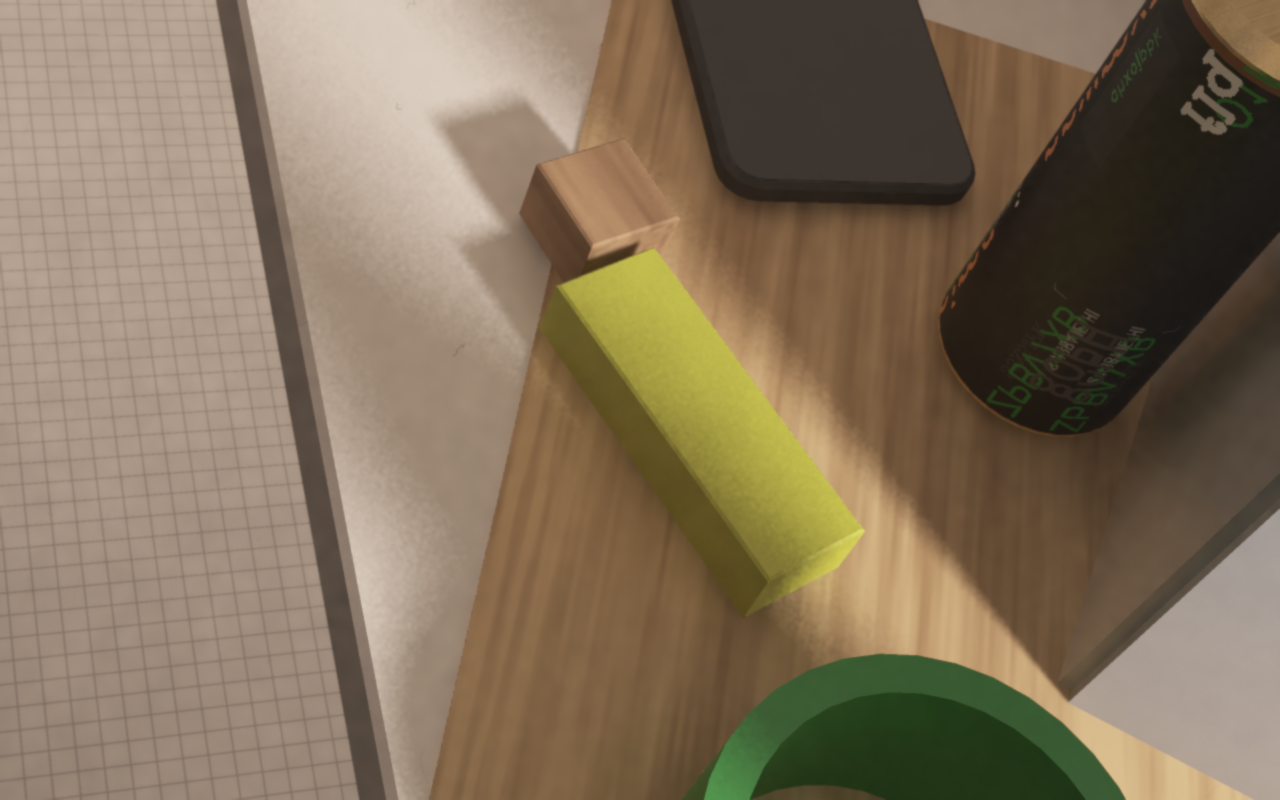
In this photo, does the block at (699, 430) lie less than 20 cm from the point the shot was taken from?
no

Distance from camera: which is greater, the spot at pixel (1042, 697) or the spot at pixel (884, 690)?
the spot at pixel (1042, 697)

What's the range from the camera to the spot at pixel (576, 262)?
45.9 cm

Depth-wise, which is further back, the spot at pixel (105, 382) or the spot at pixel (1022, 725)?
the spot at pixel (105, 382)

Does the spot at pixel (655, 61) or the spot at pixel (842, 548) sit farther from the camera?
the spot at pixel (655, 61)

Report the point-to-point distance between the spot at pixel (576, 262) and the block at (699, 430).
5.5 cm

